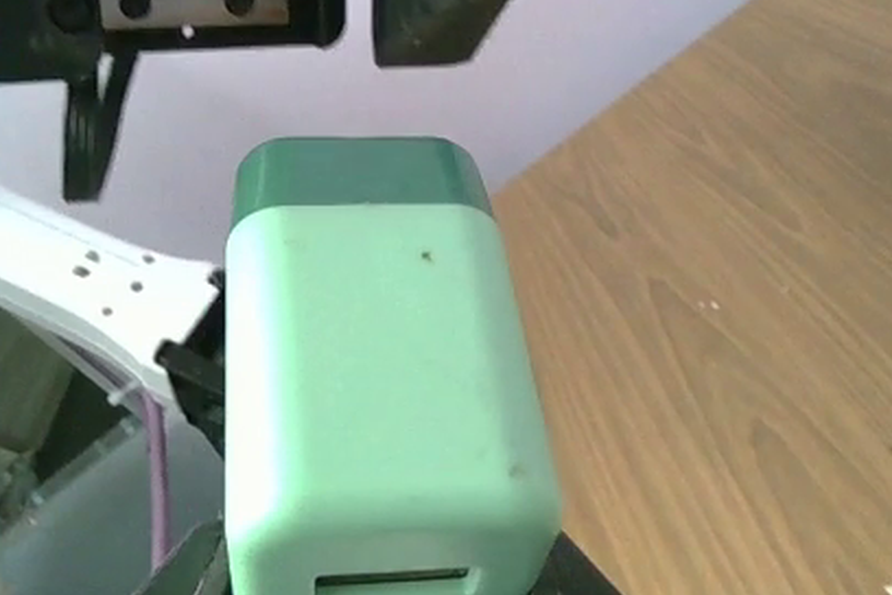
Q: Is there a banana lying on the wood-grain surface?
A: No, there is no banana.
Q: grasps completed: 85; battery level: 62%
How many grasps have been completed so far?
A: So far, 85 grasps have been completed.
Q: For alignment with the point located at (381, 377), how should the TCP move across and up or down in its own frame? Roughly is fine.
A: Right by 0 millimeters / up by 35 millimeters.
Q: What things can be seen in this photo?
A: A green object with rounded edges, a wood-grain surface, black gripper parts, a white curved piece and a purple cable
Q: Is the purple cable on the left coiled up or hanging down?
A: The purple cable is hanging down.
